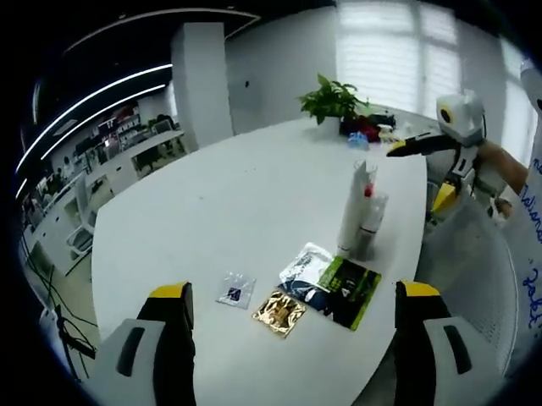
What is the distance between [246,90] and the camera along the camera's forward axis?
2629 mm

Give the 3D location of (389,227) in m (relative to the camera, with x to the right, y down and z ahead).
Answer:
(0.238, 0.048, 0.377)

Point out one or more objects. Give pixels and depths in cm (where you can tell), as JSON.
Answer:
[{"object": "tall white tube", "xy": [356, 207], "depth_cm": 24.4}, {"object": "red collar", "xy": [368, 192]}, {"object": "white table", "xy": [219, 219], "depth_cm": 43.5}, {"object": "potted plant", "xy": [332, 98], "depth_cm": 87.2}]

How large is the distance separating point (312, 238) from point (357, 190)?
17.3 centimetres

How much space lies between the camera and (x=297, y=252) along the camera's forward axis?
13.50 inches

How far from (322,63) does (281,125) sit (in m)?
1.484

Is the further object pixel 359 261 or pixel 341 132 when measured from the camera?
pixel 341 132

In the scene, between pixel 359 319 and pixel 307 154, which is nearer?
pixel 359 319

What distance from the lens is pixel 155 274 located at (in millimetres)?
294

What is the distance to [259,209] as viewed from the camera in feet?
1.516

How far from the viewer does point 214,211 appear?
0.466 meters

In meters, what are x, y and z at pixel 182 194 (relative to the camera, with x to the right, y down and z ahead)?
(-0.376, -0.049, 0.555)

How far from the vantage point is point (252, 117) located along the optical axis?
2937mm

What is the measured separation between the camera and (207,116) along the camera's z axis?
2284mm

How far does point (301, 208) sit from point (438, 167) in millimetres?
1538

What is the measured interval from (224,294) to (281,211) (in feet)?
0.808

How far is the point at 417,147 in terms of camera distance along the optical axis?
25.3 centimetres
